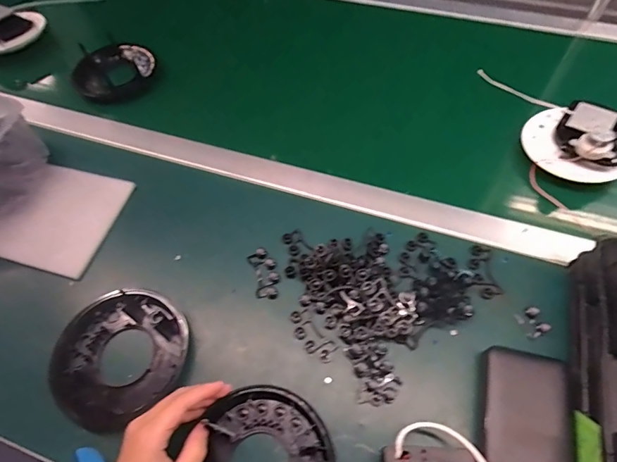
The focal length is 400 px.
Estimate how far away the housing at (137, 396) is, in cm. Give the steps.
Edges: (58, 407), (179, 311)
Real size ~ 15.3 cm
Size in the image = sqrt((179 - 58)**2 + (407 - 311)**2) = 154 px
Depth = focal length * real size / size in the image = 400 * 15.3 / 154 = 39.7 cm
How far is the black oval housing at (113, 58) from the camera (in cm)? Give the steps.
Edges: (71, 72), (154, 72)
Real size ~ 12.7 cm
Size in the image = 154 - 71 = 83 px
Depth = focal length * real size / size in the image = 400 * 12.7 / 83 = 61.2 cm
